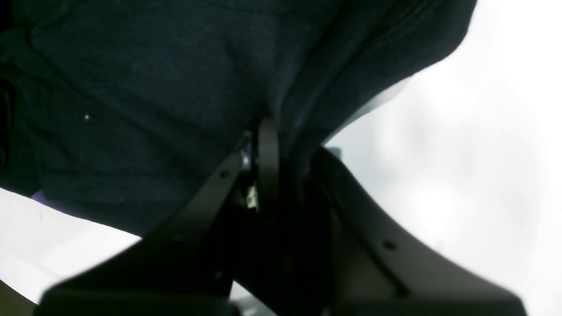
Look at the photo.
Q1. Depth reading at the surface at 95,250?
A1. It's roughly 19.6cm from the lens.

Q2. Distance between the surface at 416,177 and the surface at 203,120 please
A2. Around 13.5cm, point to point.

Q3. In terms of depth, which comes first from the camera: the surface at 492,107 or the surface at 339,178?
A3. Looks like the surface at 339,178.

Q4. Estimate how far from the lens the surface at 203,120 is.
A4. 14.2cm or so.

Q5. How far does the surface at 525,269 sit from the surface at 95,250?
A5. They're about 31.7cm apart.

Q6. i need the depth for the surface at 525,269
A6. It's 15.7cm away.

